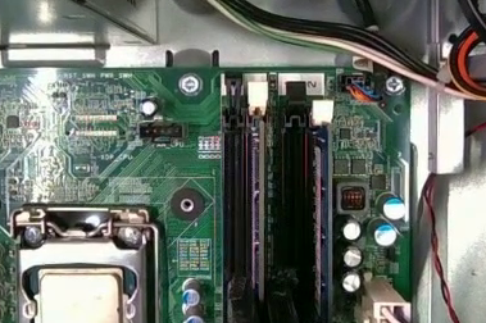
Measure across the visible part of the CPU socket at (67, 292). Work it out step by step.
Real size ~ 4.9 cm
Opposite edges: (19, 295), (158, 288)
Size in pixels = sqrt((158 - 19)**2 + (295 - 288)**2) = 139 px
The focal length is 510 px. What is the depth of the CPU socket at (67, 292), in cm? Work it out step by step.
Distance from the camera = focal length * real size / size in pixels = 510 * 4.9 / 139 = 18.0 cm
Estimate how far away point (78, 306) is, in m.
0.179
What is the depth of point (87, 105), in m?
0.184
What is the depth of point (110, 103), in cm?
18.4
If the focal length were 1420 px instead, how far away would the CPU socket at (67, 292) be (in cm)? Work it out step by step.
Distance from the camera = focal length * real size / size in pixels = 1420 * 4.9 / 139 = 50.1 cm
